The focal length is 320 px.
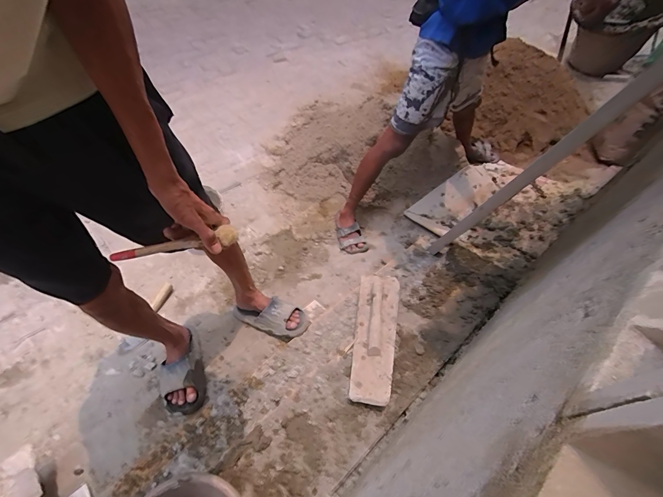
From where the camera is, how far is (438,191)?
5.022 feet

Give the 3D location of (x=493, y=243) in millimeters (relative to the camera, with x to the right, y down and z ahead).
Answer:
(687, -19, 1357)

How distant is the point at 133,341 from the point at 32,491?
0.434 metres

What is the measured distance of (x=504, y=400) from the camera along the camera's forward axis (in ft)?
1.149

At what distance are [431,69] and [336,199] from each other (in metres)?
0.727

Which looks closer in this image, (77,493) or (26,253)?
(26,253)

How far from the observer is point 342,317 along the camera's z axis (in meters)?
1.143

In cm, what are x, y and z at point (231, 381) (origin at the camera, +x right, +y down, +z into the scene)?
(-32.4, 43.1, 103.6)

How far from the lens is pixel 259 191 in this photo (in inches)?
65.73

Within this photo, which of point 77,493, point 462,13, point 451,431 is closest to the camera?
point 451,431

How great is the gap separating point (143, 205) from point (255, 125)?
155.1 cm

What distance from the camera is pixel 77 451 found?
3.002 ft

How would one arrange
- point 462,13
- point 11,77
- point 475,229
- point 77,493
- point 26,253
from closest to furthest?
point 11,77 < point 26,253 < point 77,493 < point 462,13 < point 475,229

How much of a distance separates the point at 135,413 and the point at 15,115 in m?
0.927

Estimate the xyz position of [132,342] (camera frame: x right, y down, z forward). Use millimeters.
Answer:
(-692, 326, 1116)

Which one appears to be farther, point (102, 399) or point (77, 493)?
point (102, 399)

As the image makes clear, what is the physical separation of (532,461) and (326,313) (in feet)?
3.205

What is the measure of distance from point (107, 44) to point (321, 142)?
1.328m

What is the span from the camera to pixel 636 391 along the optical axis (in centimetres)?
17.4

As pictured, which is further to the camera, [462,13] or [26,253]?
[462,13]

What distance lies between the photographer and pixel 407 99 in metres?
1.162

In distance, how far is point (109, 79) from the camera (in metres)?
0.413

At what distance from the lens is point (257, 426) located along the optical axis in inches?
35.41
